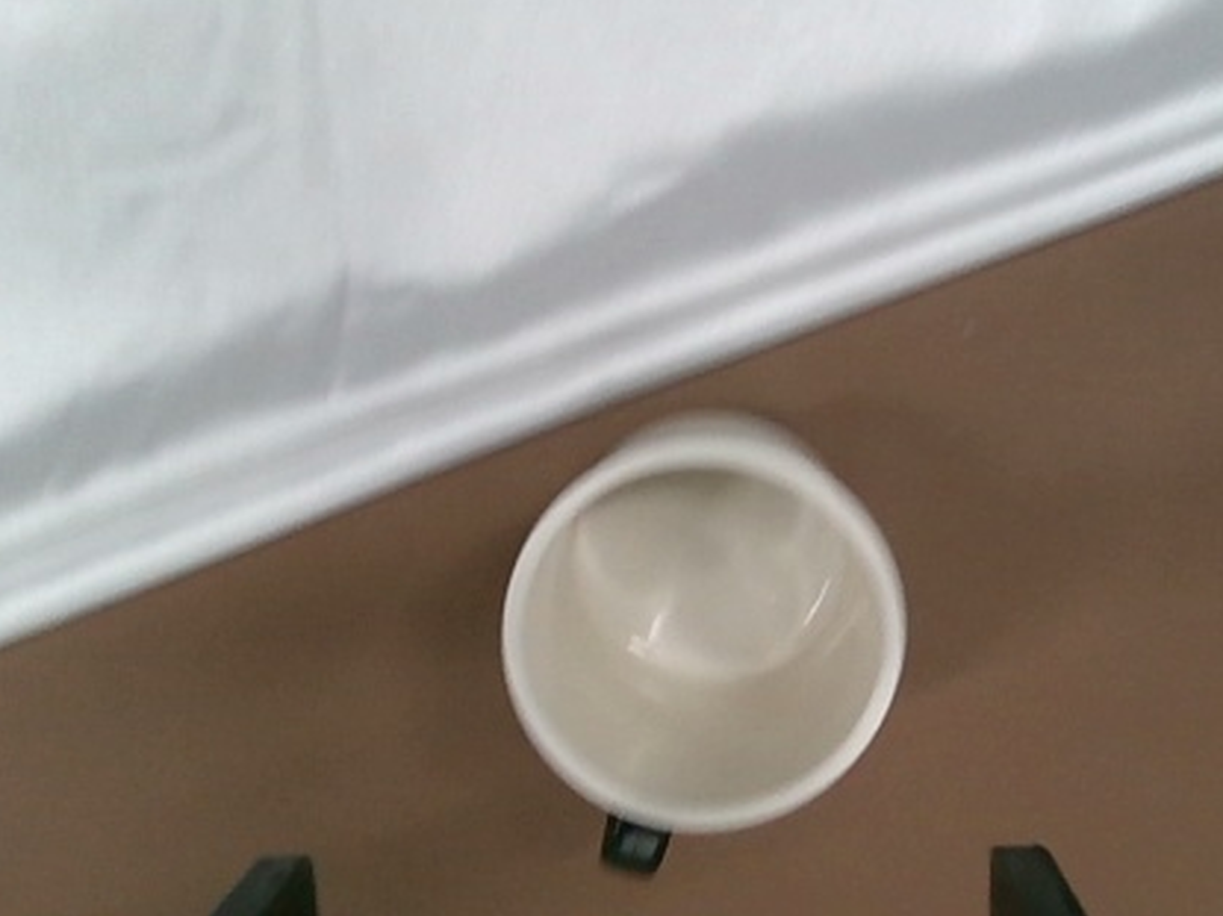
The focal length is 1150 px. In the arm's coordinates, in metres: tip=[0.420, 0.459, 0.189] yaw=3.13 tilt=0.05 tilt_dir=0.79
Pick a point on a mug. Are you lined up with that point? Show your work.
Mug: pixel (705, 622)
Going straight down, the gripper lands at: (713, 564)
Gap right in the image ≈ -0.003 m
Gap up in the image ≈ -0.017 m
Image right, in the arm's axes = (cos(yaw), sin(yaw)) = (cos(3.13), sin(3.13)) = (-1.000, 0.012)
Image up, in the arm's axes = (-sin(yaw), cos(yaw)) = (-0.012, -1.000)
Move = gap right × image right + gap up × image up = -0.003 × (-1.000, 0.012) + (-0.017) × (-0.012, -1.000) = (0.003, 0.017) m
Goal = tip + move = (0.420, 0.459) + (0.003, 0.017) = (0.423, 0.476) m
Distance to move = √(0.003² + 0.017²) = 0.017 m
Lined up (within 0.02 m)? 0.017 < 0.02, so yes
